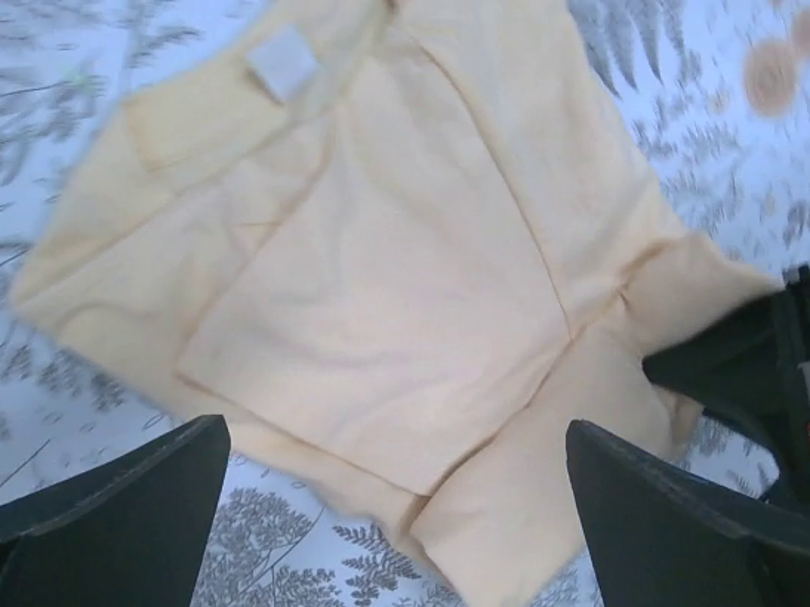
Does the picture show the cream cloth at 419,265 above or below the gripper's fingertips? The cream cloth at 419,265 appears above the gripper's fingertips in the picture.
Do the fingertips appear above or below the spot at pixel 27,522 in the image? In the image, the fingertips are above the spot at pixel 27,522.
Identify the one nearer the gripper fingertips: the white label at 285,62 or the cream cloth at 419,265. Looks like the cream cloth.
